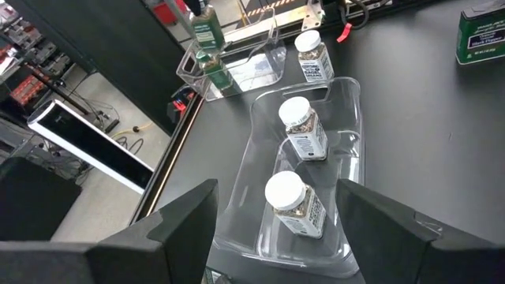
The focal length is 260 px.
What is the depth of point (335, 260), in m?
0.322
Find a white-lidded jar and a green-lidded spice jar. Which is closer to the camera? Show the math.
White-lidded jar: pixel (293, 200), depth ~ 27.8 cm
Green-lidded spice jar: pixel (211, 64), depth ~ 60.9 cm
Compare the depths: 27.8 < 60.9
Answer: white-lidded jar
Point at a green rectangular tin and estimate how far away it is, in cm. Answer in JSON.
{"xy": [481, 32], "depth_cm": 35.8}
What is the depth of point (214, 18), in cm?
49.7
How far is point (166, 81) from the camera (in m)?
1.846
